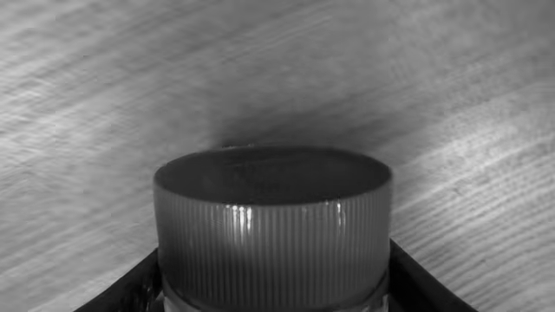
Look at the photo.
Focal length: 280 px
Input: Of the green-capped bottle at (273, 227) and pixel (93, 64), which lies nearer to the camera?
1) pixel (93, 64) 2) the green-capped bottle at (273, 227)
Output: 2) the green-capped bottle at (273, 227)
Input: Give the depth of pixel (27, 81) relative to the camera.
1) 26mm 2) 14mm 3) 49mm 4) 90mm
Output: 4) 90mm
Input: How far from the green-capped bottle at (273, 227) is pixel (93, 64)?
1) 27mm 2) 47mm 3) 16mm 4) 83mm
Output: 4) 83mm
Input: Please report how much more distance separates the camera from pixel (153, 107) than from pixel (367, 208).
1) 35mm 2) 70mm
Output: 1) 35mm
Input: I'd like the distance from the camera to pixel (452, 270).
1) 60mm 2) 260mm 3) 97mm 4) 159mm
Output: 4) 159mm
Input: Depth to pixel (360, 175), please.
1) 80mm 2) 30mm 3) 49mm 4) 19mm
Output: 1) 80mm
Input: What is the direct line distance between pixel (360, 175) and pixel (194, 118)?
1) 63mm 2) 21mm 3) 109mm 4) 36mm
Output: 1) 63mm
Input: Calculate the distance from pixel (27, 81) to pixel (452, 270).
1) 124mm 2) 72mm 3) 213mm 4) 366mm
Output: 3) 213mm
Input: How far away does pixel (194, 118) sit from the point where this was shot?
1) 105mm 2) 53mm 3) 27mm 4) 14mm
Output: 1) 105mm
